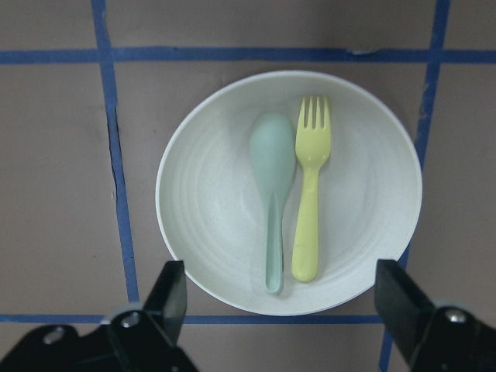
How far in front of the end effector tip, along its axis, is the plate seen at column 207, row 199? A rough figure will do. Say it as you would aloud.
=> Fourteen centimetres
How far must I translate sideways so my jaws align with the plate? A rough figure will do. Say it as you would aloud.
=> Left: five centimetres
